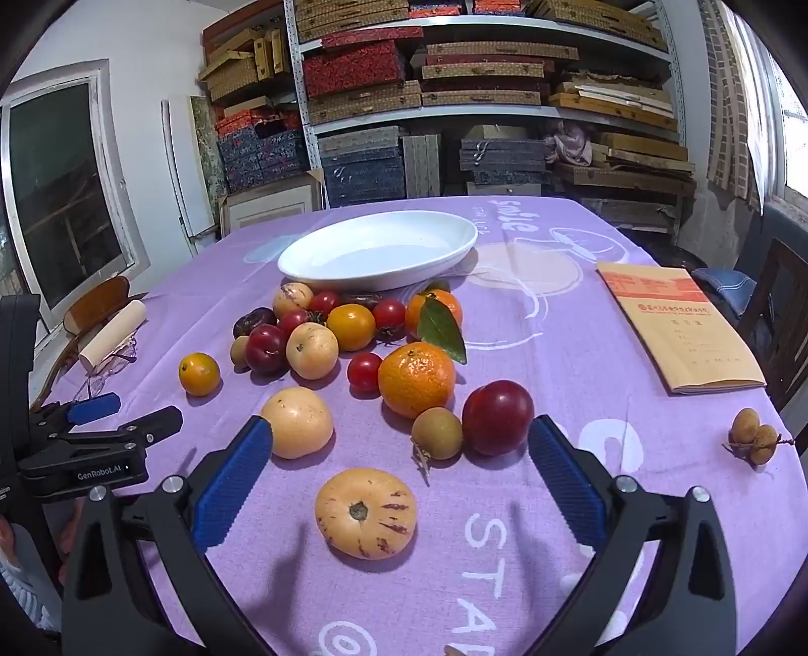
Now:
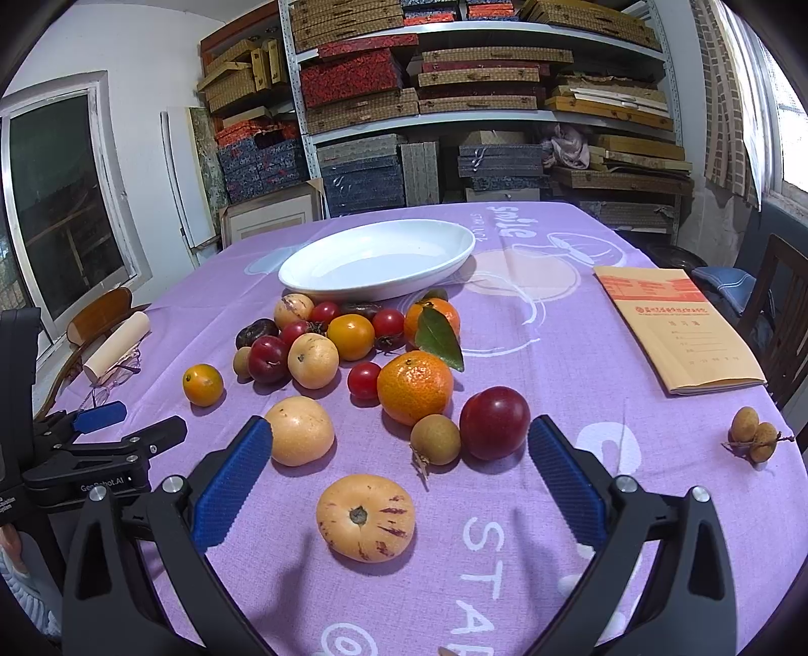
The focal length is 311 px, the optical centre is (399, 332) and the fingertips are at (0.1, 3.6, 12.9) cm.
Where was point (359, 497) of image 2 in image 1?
[359, 492]
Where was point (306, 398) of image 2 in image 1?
[305, 389]
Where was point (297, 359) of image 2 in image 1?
[295, 349]
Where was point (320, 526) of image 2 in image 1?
[319, 522]
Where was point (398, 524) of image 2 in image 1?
[399, 520]
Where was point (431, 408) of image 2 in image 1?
[433, 401]
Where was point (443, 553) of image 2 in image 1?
[444, 550]
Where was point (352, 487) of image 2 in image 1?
[352, 481]
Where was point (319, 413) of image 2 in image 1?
[319, 404]
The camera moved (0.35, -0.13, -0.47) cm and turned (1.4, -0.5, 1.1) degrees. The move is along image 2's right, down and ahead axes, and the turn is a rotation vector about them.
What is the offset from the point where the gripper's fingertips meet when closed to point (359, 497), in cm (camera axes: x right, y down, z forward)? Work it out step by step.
Match in image 1: (359, 492)
Lens distortion: too large to triangulate
Estimated depth ≈ 12.6 cm
Right of the camera ≈ -1.8 cm
Down from the camera ≈ 7.5 cm
Offset = (right, down, depth) − fingertips = (-1.8, 7.5, 12.6) − (0.1, 3.6, 12.9) = (-1.9, 3.9, -0.3) cm
Between the fingers? no
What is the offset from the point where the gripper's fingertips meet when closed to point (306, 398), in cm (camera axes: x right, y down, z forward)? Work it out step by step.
Match in image 1: (305, 389)
Lens distortion: small
With the camera's turn undone = (305, 389) rotated by (-1.4, 0.5, -1.1) degrees = (309, 399)
Parallax in x = 309 − 306 = 3 px, too small to triangulate
Estimated depth ≈ 18.7 cm
Right of the camera ≈ -5.8 cm
Down from the camera ≈ 4.2 cm
Offset = (right, down, depth) − fingertips = (-5.8, 4.2, 18.7) − (0.1, 3.6, 12.9) = (-5.9, 0.6, 5.8) cm
Between the fingers? no
